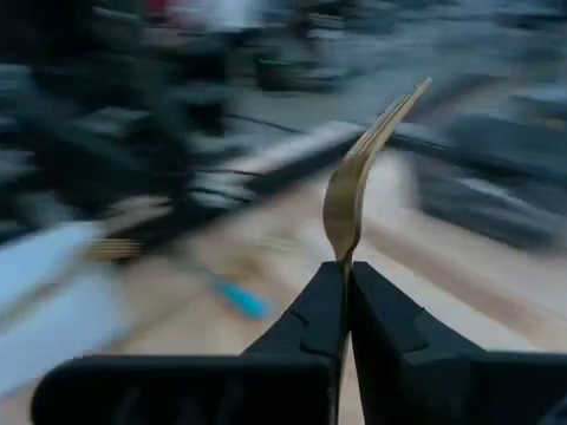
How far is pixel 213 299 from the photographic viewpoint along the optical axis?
16.30 inches

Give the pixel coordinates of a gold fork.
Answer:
(362, 167)

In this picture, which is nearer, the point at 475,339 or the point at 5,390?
the point at 475,339

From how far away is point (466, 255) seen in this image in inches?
15.48

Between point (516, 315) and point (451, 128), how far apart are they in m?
0.28

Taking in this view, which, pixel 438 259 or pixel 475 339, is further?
pixel 438 259

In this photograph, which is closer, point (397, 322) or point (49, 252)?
point (397, 322)

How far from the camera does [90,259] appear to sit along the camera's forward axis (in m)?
0.37

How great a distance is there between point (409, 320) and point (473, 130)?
507 mm

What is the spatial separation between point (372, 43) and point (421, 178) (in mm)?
3591

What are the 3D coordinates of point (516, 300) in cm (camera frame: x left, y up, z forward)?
(-20.7, -7.8, 32.8)

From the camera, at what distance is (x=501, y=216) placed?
0.36 m

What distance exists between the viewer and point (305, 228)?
50.3 cm

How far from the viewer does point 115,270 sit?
50.4cm

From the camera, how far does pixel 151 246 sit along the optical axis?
0.53m

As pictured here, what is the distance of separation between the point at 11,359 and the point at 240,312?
19.7 cm

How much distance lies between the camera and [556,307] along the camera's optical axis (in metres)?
0.31

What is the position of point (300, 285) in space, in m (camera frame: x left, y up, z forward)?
(-0.019, -0.077, 0.407)
